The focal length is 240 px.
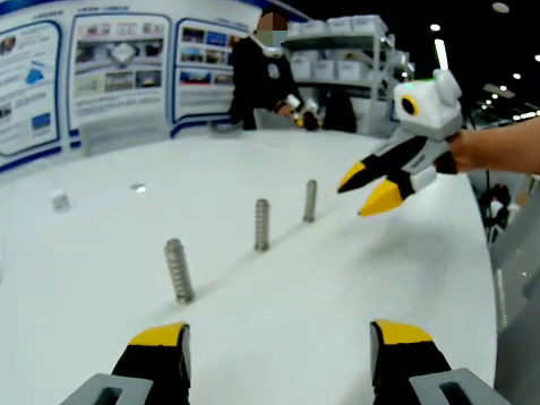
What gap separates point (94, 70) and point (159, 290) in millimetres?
2106

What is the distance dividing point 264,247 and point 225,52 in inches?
103.27

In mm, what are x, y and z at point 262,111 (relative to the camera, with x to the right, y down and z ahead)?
(-52, -584, 1465)

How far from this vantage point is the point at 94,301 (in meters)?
0.163

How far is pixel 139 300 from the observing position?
0.177 meters

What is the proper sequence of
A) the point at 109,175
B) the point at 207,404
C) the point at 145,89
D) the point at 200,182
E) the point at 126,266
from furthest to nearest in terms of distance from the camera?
the point at 145,89 > the point at 109,175 > the point at 200,182 > the point at 126,266 > the point at 207,404

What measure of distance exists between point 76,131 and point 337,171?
6.520 feet

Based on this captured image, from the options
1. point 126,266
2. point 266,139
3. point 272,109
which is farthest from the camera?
point 272,109

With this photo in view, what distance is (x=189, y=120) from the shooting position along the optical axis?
87.72 inches

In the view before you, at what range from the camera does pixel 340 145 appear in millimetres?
1037

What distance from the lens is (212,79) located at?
2.235 m

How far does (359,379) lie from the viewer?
0.119 metres

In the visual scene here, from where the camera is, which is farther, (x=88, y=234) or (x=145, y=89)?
(x=145, y=89)

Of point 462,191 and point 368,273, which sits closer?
point 368,273

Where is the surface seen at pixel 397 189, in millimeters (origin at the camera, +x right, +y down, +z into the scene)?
(133, -15, 225)

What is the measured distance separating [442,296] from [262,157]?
1.939 feet

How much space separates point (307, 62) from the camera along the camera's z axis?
7.994 ft

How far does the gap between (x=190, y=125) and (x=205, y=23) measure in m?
1.121

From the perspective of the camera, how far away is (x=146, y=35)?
5.057 feet

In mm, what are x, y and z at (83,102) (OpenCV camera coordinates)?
(-1506, -826, 1379)

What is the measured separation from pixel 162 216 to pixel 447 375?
354 millimetres

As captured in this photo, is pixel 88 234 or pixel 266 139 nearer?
pixel 88 234

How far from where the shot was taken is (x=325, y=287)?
0.681 feet
